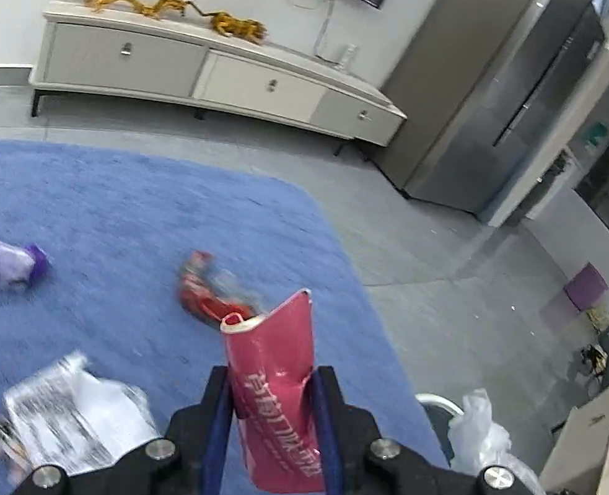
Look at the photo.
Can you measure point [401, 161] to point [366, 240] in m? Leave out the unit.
0.79

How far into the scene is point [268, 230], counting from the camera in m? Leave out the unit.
0.41

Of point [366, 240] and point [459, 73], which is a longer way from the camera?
point [459, 73]

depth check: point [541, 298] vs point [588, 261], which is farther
point [588, 261]

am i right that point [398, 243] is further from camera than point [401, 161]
no

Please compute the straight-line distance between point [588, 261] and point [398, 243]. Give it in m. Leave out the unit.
2.88

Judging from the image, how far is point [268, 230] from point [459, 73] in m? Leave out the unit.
1.86

